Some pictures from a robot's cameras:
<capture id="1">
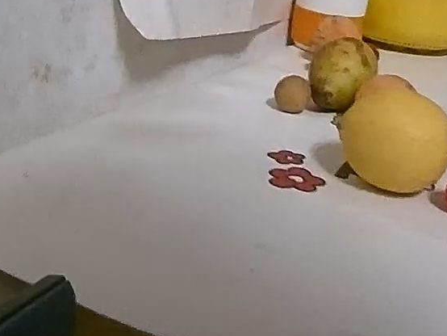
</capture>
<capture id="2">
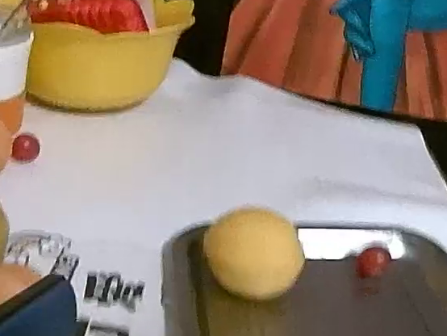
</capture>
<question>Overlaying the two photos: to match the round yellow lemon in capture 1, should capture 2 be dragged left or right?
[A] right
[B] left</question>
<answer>[A]</answer>
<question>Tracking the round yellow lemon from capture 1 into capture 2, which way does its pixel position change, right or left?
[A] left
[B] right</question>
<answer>[A]</answer>
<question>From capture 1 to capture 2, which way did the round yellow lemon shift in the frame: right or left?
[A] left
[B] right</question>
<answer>[A]</answer>
